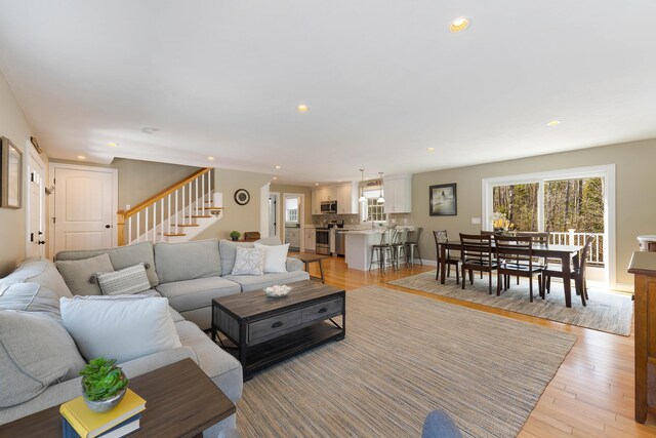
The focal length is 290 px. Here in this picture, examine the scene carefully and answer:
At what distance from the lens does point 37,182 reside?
12.1 feet

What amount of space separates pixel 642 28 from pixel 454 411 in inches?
102

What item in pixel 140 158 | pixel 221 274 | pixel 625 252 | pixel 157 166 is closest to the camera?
pixel 221 274

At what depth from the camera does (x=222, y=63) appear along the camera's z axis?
2094 mm

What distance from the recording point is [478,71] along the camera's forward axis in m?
2.20

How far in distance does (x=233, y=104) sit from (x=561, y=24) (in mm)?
2591

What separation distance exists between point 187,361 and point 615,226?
6100mm

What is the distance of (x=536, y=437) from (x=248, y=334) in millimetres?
1898

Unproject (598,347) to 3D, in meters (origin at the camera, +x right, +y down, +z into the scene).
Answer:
(2.52, 1.19, 2.66)

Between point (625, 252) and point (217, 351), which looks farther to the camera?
point (625, 252)

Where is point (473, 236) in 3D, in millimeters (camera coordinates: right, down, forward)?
(2253, 271, 4434)

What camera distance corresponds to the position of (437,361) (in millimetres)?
2410

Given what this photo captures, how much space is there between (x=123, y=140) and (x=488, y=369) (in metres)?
5.16

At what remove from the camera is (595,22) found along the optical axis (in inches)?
64.9

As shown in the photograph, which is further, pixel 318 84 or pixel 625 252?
pixel 625 252

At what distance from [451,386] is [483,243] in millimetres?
2935

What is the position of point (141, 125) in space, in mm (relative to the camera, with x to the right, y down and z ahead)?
(-2266, -1136, 3477)

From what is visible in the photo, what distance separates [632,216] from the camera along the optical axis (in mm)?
4344

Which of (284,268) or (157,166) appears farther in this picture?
(157,166)

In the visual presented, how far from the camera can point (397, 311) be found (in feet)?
11.9

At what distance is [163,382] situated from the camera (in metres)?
1.05

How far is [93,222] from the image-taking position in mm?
5676

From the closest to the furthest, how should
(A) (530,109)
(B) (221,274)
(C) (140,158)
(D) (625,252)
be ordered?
(A) (530,109)
(B) (221,274)
(D) (625,252)
(C) (140,158)
